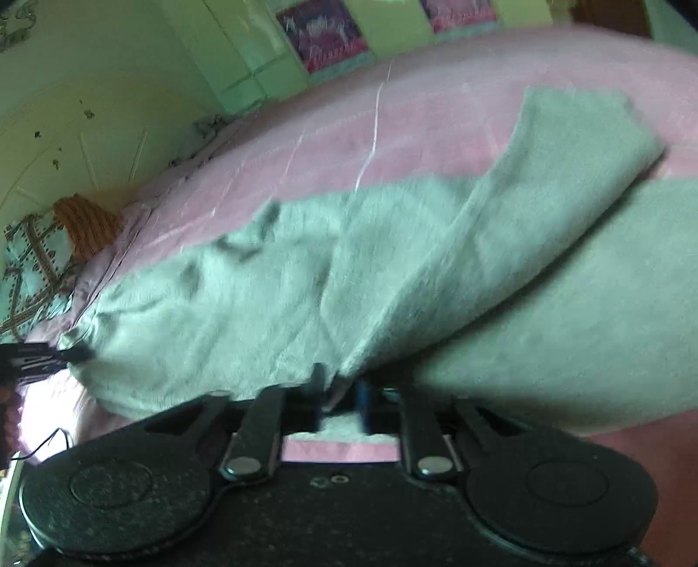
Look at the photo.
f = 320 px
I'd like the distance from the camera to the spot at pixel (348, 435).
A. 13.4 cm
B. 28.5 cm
A.

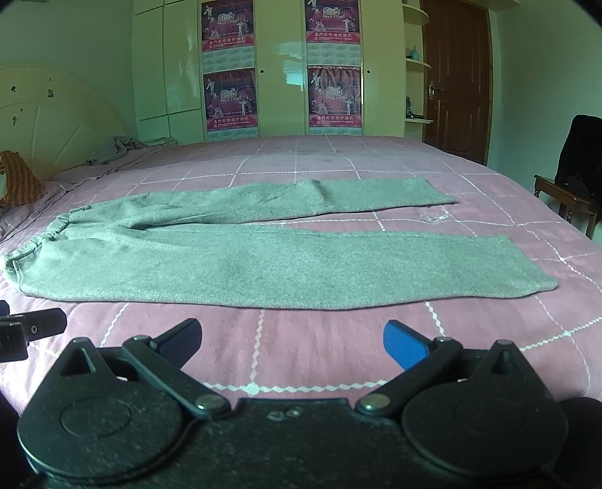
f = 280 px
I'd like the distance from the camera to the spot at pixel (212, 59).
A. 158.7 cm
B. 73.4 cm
A.

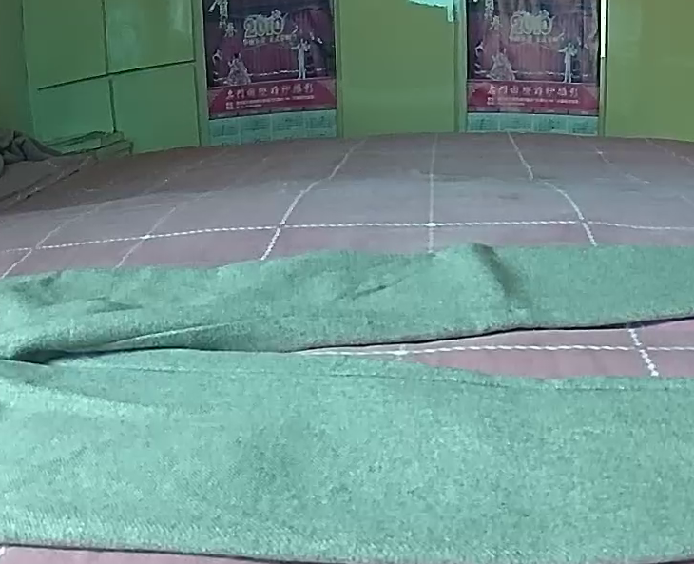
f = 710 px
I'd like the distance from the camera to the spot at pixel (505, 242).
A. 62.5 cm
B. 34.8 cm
A.

